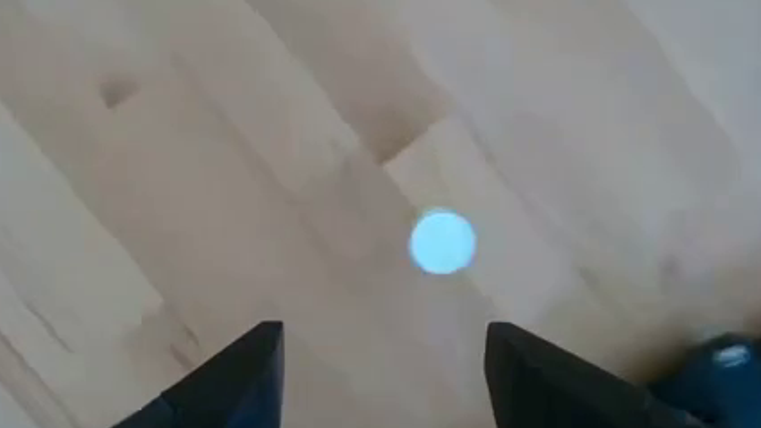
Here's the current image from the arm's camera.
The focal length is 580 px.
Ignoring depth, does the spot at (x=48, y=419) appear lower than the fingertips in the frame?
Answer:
Yes
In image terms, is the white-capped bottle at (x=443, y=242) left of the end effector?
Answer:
No
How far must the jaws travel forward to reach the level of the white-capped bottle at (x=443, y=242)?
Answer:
7.3 in
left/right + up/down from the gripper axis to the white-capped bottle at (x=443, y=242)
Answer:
Right 1.7 in; down 2.0 in
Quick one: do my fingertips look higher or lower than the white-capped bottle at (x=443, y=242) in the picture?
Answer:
Lower
